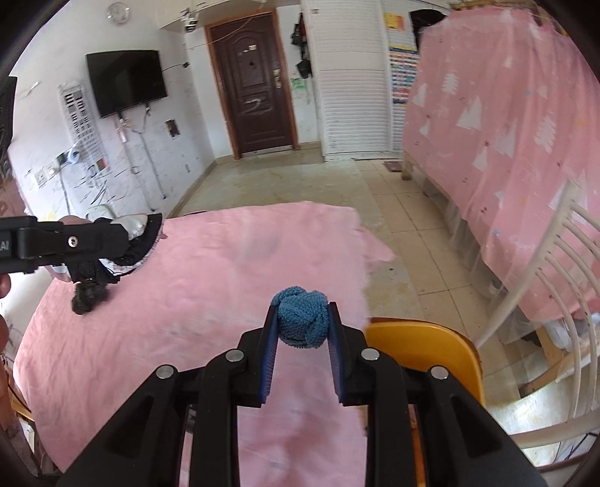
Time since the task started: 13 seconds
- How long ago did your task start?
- 13 seconds ago
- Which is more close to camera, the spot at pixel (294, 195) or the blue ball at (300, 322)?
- the blue ball at (300, 322)
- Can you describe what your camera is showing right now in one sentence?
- My gripper is holding a blue, textured ball above a table with a pink cover, in a room with a dark door, a wall-mounted TV and a pink curtain with white tree shapes.
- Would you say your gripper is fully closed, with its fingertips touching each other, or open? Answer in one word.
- Open
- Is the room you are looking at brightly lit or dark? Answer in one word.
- Bright
